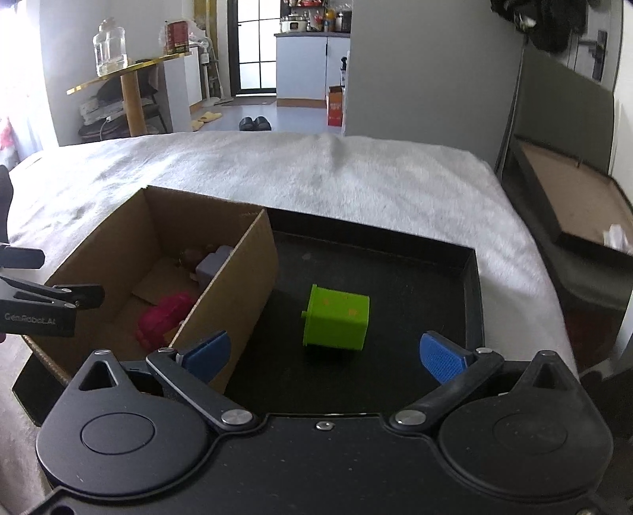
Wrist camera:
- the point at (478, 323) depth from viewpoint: 22.1 cm
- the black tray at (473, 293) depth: 25.0 cm
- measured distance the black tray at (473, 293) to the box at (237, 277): 20.8 cm
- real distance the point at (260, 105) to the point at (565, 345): 280.3 cm
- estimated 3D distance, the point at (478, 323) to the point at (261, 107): 267.6 cm
